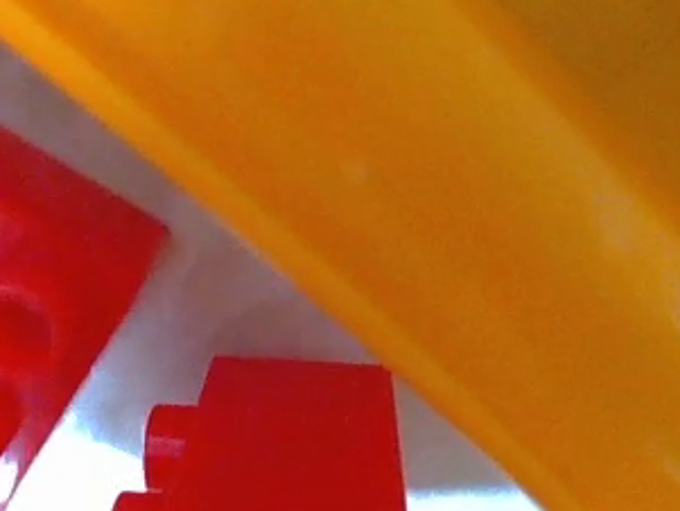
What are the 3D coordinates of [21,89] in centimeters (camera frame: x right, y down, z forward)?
(-3.4, -1.8, 9.2)

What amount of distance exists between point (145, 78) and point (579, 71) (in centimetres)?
5.0

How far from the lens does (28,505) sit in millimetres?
108

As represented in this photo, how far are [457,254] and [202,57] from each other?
0.066 feet

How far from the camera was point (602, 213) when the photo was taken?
0.175 feet

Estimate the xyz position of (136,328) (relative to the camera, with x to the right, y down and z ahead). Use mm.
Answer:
(-24, 8, 101)

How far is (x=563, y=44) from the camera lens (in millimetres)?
90

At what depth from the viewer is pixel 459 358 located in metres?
0.064

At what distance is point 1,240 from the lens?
0.077 m

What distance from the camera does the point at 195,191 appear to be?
0.062m

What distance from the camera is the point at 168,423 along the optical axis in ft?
0.279

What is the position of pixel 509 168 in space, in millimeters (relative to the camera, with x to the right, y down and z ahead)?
(9, -5, 53)

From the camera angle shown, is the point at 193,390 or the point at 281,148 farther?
the point at 193,390

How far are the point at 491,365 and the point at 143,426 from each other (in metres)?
0.055

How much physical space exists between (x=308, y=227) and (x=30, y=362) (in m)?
0.032

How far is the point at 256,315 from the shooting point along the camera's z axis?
0.101 meters

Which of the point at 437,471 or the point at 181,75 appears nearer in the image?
the point at 181,75

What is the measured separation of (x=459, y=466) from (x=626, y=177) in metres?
0.061

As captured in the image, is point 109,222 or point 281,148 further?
point 109,222

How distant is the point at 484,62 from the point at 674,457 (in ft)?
0.102

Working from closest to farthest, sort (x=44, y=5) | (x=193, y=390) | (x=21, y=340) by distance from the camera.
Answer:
(x=44, y=5), (x=21, y=340), (x=193, y=390)

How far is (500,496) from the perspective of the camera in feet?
0.358

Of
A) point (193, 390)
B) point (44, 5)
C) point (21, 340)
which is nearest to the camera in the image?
point (44, 5)
